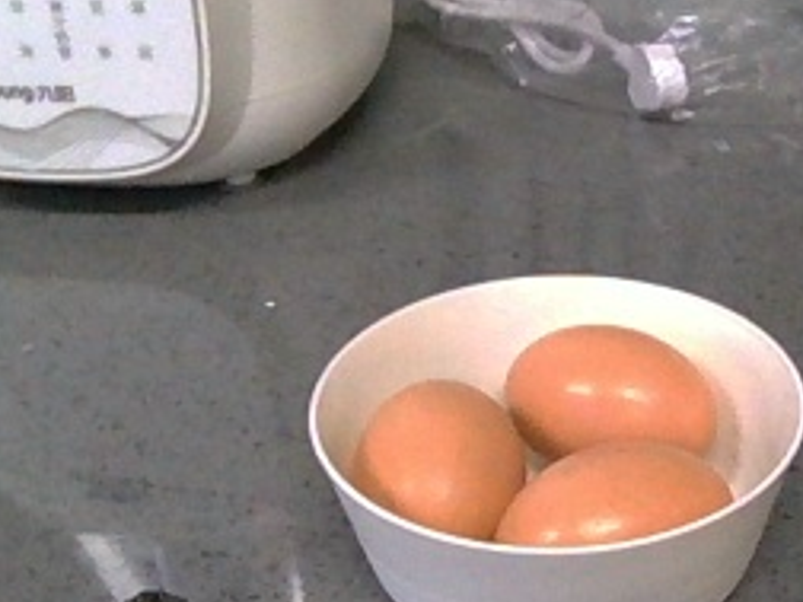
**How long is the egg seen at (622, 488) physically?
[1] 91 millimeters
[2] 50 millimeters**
[2] 50 millimeters

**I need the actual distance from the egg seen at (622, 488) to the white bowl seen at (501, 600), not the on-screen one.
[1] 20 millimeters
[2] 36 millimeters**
[2] 36 millimeters

